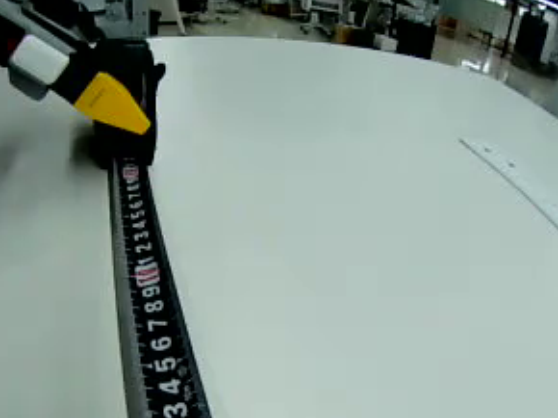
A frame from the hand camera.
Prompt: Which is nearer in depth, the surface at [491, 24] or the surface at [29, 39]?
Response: the surface at [29, 39]

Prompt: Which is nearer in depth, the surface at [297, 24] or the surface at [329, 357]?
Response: the surface at [329, 357]

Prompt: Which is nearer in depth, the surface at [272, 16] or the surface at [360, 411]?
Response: the surface at [360, 411]

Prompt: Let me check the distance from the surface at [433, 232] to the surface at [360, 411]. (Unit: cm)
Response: 15.7 cm

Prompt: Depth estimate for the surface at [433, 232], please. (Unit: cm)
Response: 27.4 cm

